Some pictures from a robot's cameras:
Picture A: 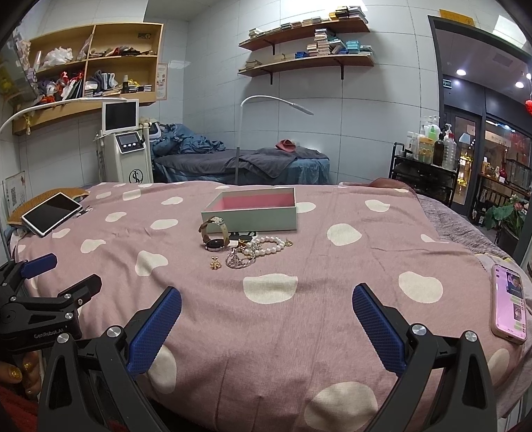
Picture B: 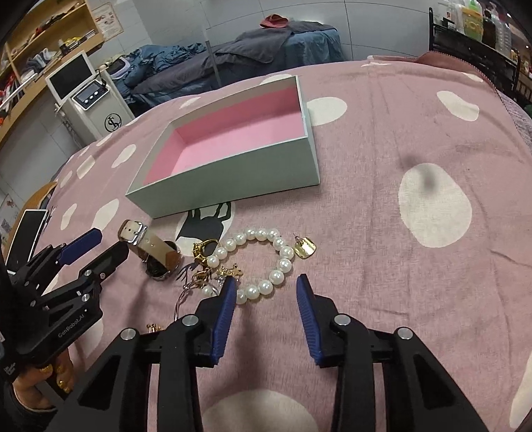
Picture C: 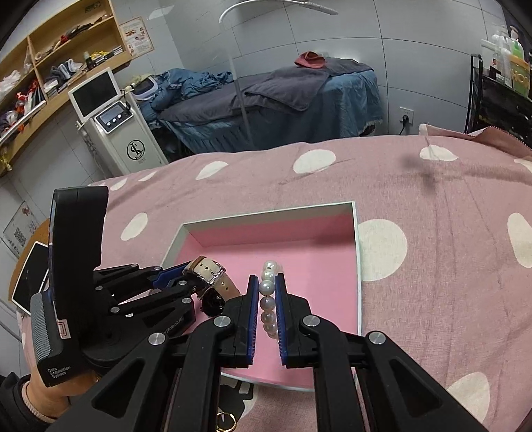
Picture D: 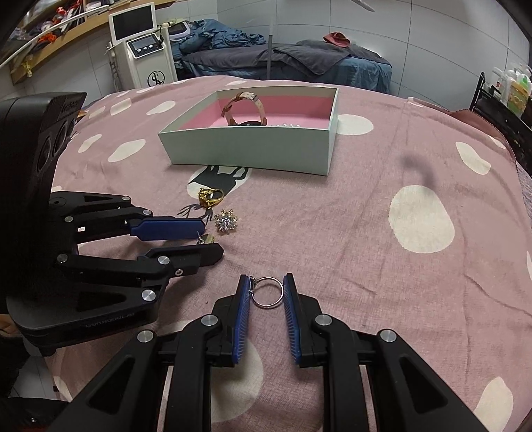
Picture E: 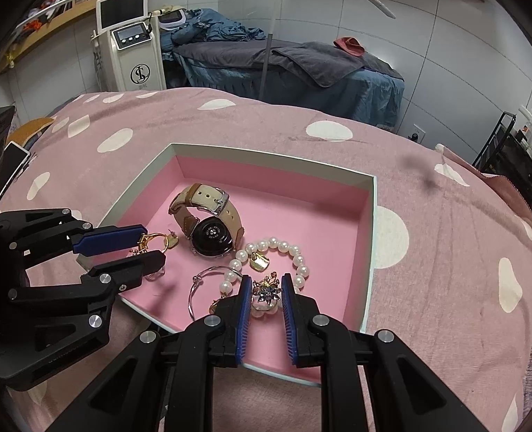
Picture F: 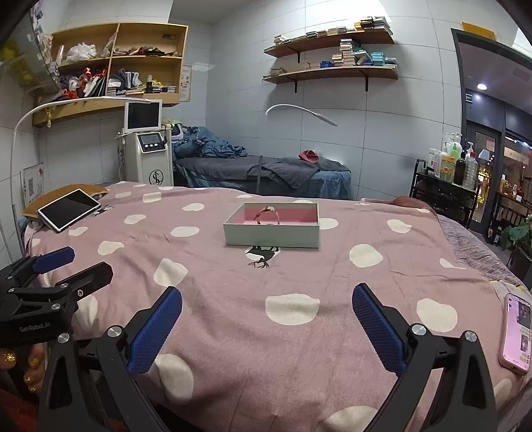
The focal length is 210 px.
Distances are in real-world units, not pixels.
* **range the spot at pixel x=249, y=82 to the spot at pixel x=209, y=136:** 78.8 cm
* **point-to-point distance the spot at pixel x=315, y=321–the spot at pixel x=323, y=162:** 115.6 cm
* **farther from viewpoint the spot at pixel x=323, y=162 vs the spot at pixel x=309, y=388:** The spot at pixel x=323, y=162
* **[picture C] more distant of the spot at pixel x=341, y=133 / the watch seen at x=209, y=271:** The spot at pixel x=341, y=133
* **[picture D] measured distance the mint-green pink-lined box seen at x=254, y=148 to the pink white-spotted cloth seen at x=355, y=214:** 11.0 cm
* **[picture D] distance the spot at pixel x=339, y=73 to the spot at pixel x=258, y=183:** 78.2 cm
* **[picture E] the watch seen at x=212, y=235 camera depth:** 16.9 cm
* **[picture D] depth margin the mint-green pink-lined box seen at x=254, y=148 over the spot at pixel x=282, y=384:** 11.9 cm
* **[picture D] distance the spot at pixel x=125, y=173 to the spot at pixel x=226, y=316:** 25.8 cm
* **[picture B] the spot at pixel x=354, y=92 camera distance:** 23.8 cm
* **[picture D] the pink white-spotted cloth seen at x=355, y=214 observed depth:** 15.7 cm
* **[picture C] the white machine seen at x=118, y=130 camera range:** 103.5 cm
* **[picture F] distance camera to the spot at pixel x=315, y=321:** 22.1 cm
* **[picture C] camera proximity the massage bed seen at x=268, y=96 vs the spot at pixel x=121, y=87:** The massage bed seen at x=268, y=96
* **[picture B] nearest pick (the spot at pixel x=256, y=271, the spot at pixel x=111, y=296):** The spot at pixel x=256, y=271
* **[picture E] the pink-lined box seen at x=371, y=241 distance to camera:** 11.6 cm
